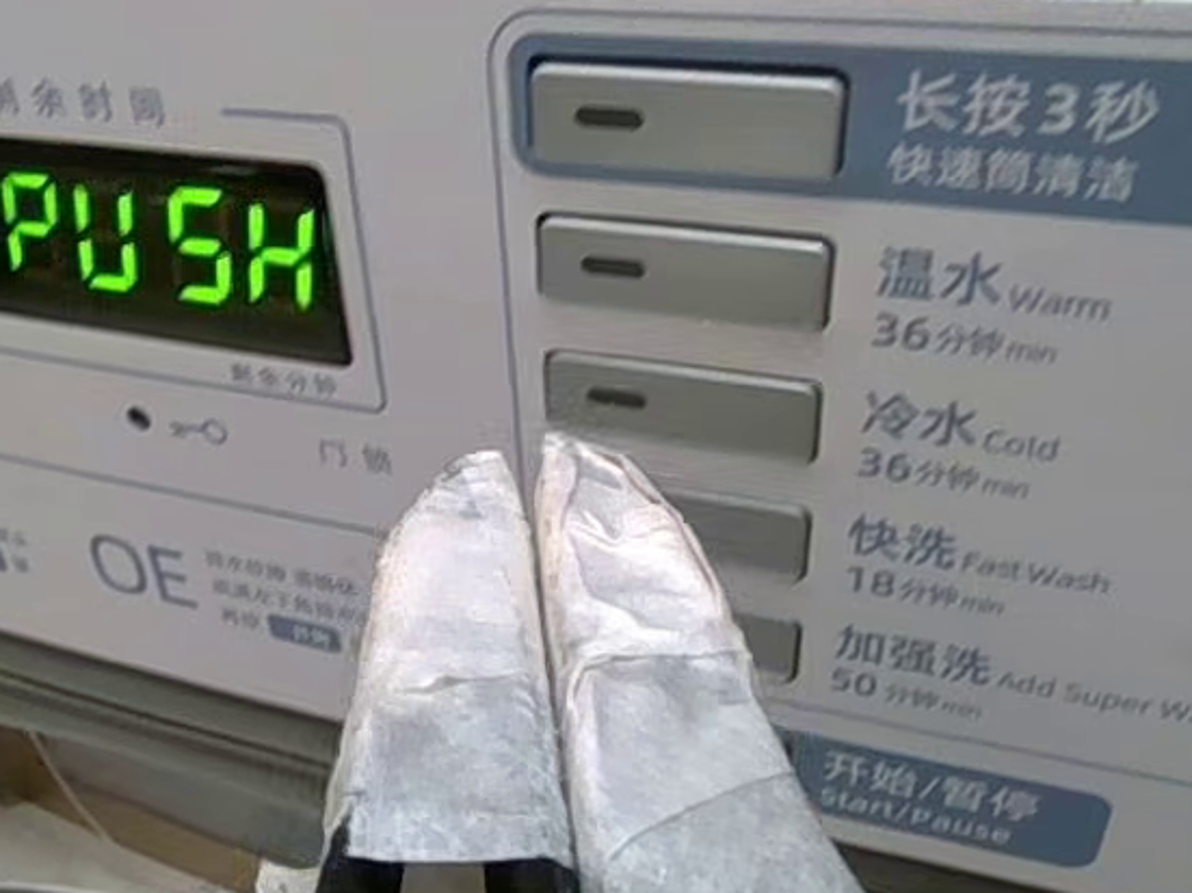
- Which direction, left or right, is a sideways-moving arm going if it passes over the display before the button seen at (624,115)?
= right
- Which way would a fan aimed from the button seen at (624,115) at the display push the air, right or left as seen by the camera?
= left
